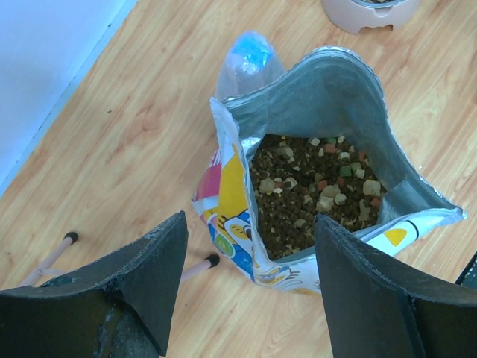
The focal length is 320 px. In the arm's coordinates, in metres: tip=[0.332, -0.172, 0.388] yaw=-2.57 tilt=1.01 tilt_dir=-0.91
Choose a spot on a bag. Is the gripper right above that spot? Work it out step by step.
Bag: pixel (320, 102)
Spot straight below the gripper: (280, 219)
Gap right in the image ≈ 0.046 m
Gap up in the image ≈ 0.123 m
Image right, in the arm's axes = (cos(yaw), sin(yaw)) = (cos(-2.57), sin(-2.57)) = (-0.841, -0.541)
Image up, in the arm's axes = (-sin(yaw), cos(yaw)) = (0.541, -0.841)
Move = gap right × image right + gap up × image up = 0.046 × (-0.841, -0.541) + 0.123 × (0.541, -0.841) = (0.028, -0.128) m
New position = tip + move = (0.332, -0.172) + (0.028, -0.128) = (0.360, -0.300) m
Distance to move = √(0.028² + (-0.128)²) = 0.131 m
Lined up (within 0.02 m)? 0.131 ≥ 0.02, so no
